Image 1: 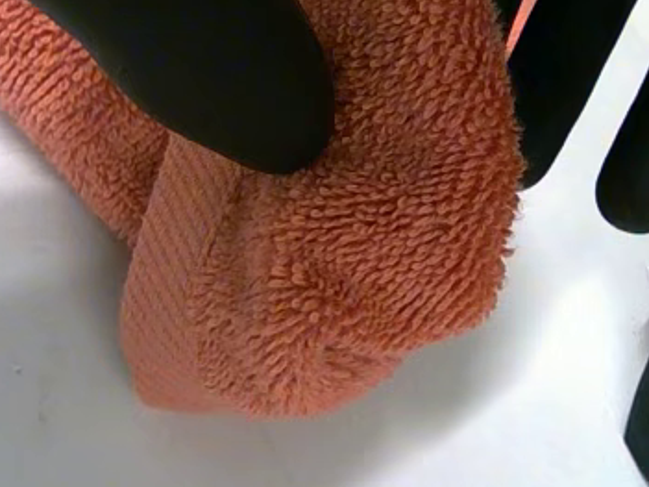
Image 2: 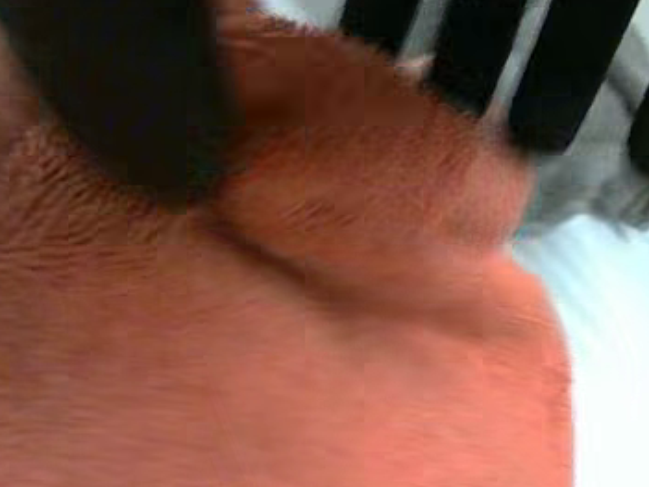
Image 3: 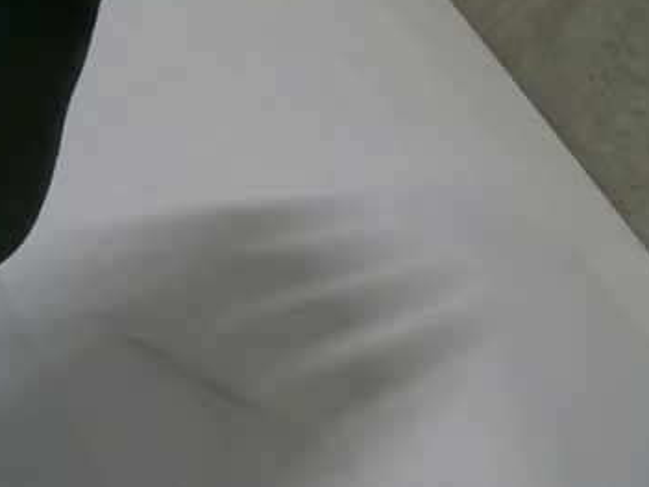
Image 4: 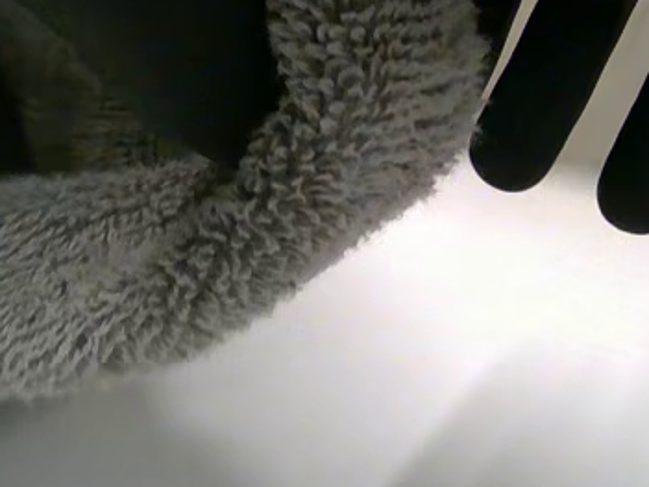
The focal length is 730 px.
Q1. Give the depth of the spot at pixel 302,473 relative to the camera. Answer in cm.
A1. about 24.1 cm

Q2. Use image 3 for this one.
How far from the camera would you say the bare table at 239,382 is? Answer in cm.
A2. about 21.5 cm

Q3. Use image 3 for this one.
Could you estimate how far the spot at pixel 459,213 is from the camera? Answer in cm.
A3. about 38.0 cm

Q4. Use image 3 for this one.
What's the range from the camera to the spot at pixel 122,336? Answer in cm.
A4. about 20.1 cm

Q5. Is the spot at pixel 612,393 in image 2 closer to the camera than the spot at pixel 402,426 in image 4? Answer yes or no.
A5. no

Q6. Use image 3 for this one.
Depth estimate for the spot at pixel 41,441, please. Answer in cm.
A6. about 17.0 cm

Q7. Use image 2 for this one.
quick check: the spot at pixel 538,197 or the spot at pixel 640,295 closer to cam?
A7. the spot at pixel 538,197

